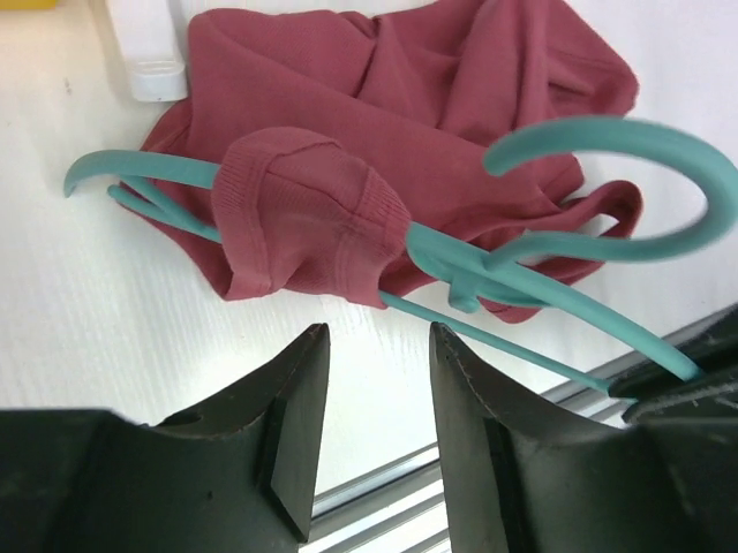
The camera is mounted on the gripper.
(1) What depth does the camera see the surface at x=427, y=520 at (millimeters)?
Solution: 333 mm
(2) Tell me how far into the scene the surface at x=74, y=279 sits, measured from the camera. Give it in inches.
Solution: 9.4 in
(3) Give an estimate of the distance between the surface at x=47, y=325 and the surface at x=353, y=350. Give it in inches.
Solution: 6.9 in
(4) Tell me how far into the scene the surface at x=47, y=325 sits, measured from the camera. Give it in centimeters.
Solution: 23.6 cm
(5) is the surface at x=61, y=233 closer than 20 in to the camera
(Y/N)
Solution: Y
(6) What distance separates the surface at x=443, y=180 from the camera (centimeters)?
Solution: 28.1 cm
